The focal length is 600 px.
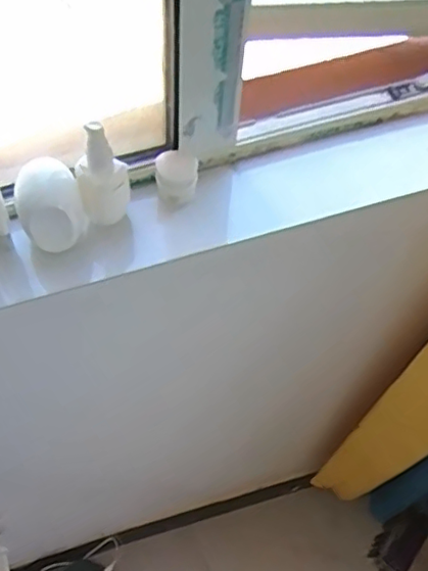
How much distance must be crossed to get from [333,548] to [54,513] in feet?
2.26

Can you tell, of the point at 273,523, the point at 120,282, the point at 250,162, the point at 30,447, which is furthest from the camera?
the point at 273,523

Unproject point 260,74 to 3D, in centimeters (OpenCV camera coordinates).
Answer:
(5.2, -24.0, 77.8)

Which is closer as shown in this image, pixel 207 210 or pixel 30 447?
pixel 207 210

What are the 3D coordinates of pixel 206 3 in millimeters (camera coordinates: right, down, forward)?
(-8, -212, 520)

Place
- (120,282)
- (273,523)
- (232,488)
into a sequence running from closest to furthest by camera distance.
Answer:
(120,282), (232,488), (273,523)

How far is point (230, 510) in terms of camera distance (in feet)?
4.45

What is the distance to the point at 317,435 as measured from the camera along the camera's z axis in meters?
1.05

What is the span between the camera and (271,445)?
1.04 m

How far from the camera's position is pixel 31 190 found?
0.55m

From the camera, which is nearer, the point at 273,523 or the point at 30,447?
the point at 30,447

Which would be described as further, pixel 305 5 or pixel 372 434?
pixel 372 434

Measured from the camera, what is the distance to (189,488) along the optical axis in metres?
1.13

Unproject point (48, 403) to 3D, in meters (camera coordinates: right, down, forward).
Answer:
(-0.217, 0.156, 0.761)

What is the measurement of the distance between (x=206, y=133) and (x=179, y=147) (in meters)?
0.03

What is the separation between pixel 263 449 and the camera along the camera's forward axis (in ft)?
3.44

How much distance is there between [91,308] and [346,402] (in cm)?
51.3

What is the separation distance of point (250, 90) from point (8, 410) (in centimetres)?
49.5

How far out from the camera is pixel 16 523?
0.97m

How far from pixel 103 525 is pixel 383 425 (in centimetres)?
59.2

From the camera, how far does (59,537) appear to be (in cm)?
112.2

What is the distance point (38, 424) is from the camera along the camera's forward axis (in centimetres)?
79.8

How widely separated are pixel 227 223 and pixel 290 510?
2.959 ft
